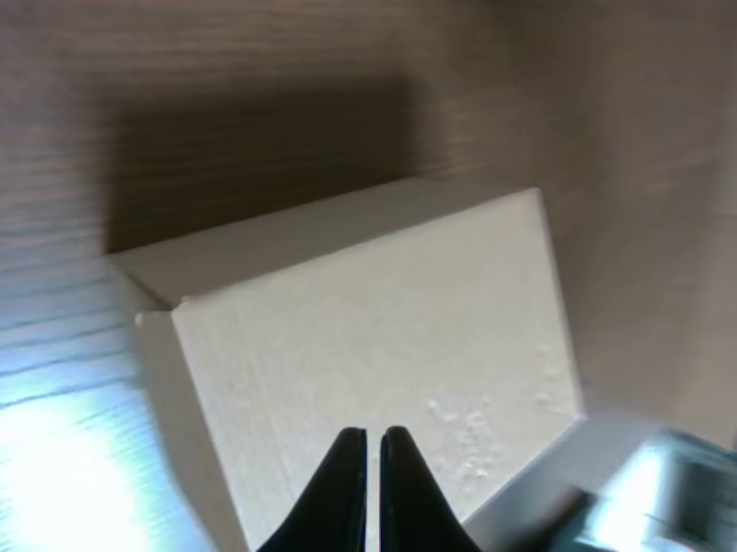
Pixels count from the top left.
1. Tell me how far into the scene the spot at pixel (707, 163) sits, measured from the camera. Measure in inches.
It's roughly 27 inches from the lens.
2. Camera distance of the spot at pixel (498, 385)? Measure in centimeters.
Looks like 27 centimeters.
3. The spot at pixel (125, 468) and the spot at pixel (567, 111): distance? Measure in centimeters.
It comes to 43 centimeters.
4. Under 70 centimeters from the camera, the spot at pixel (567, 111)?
Yes.
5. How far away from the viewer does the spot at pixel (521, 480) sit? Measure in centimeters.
Estimated at 54 centimeters.
